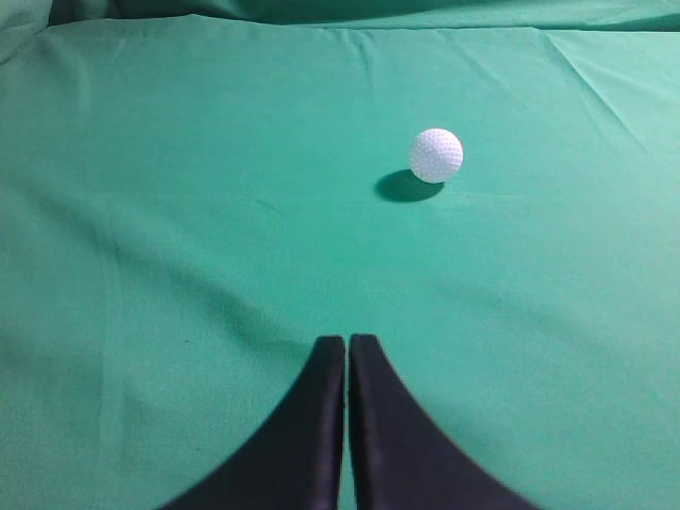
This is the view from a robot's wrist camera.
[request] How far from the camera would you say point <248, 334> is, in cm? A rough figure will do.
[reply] The distance from the camera to point <248, 334> is 28 cm.
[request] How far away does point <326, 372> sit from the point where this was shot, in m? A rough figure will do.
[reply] Measured from the camera, point <326, 372> is 0.10 m away.
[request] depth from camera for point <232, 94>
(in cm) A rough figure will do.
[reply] In this image, the depth of point <232, 94> is roughly 46 cm.
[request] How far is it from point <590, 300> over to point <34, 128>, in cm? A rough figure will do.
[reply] A straight line from point <590, 300> to point <34, 128> would be 41 cm long.
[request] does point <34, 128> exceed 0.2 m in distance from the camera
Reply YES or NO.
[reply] YES
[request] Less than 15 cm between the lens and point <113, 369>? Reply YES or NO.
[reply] NO
